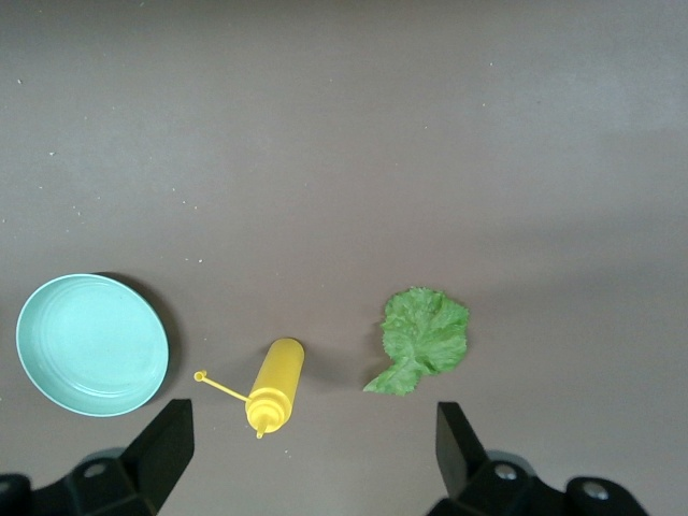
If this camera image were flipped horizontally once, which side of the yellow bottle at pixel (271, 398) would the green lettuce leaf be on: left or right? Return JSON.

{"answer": "left"}

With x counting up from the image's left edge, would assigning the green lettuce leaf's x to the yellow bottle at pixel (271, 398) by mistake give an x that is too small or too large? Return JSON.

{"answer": "too large"}

